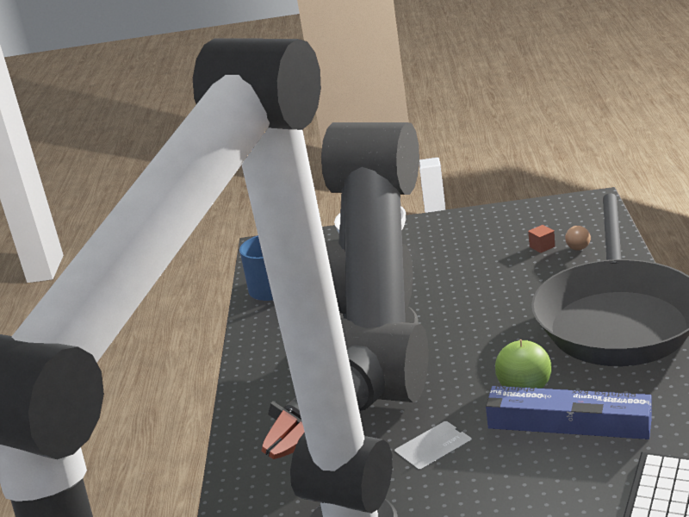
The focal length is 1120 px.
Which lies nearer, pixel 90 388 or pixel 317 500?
pixel 90 388

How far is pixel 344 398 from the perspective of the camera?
1168mm

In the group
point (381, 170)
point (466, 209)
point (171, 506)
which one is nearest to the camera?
point (381, 170)

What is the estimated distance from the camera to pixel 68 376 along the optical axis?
79.6 cm

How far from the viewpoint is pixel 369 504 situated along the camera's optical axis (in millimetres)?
1215

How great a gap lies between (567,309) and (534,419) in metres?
0.288

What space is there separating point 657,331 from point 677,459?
296 millimetres

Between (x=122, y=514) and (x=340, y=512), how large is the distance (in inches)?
59.49

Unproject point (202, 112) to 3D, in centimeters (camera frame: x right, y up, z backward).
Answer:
(-12.0, 12.4, -95.1)

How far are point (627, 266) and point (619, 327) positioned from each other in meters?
0.120

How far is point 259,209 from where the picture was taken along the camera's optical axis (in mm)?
1054

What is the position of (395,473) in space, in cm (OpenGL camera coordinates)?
(6.4, -26.7, -139.5)

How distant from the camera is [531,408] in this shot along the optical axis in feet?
4.627

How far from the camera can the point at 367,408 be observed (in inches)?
59.93

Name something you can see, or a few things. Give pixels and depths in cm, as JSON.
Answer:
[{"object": "card", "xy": [432, 445], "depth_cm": 143.2}, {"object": "pan", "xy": [615, 306], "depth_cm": 164.8}, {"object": "block", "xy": [542, 239], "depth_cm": 181.7}, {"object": "box", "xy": [569, 412], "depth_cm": 139.5}]

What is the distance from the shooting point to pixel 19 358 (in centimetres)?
78.4

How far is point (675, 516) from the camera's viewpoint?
1.236m

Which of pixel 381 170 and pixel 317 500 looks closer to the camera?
pixel 317 500
